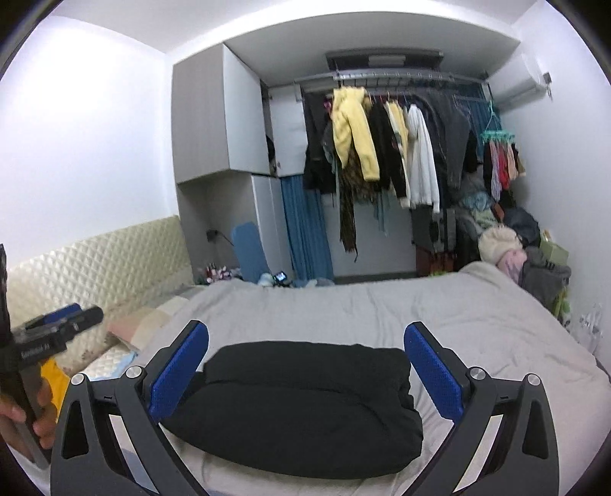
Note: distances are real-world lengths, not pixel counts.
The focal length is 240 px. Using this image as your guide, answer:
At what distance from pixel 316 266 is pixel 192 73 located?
7.241 feet

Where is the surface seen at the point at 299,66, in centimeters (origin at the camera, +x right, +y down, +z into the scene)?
(-3.8, -175.0, 165.7)

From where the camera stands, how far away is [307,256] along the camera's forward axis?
2.530 meters

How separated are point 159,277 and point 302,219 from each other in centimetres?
158.2

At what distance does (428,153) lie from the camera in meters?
1.308

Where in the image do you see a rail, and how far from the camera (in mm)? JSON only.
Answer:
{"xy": [390, 80], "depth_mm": 1452}

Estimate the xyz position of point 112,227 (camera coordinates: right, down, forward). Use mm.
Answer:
(-1062, -152, 975)

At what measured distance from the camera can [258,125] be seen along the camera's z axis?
1.795 meters

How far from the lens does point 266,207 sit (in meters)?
1.914

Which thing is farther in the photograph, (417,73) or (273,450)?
(417,73)

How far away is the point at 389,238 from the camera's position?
2495 millimetres

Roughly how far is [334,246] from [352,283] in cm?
47.4

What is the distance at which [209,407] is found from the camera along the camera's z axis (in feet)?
1.063

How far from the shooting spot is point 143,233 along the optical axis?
1.104m

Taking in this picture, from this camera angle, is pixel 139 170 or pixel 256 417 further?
pixel 139 170

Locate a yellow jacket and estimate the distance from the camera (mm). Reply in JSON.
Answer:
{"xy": [353, 130], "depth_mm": 1309}

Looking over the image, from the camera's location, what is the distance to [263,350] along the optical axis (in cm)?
48.4

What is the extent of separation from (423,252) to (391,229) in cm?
47.5

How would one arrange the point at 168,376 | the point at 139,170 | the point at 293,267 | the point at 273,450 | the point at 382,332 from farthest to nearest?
1. the point at 293,267
2. the point at 139,170
3. the point at 382,332
4. the point at 273,450
5. the point at 168,376
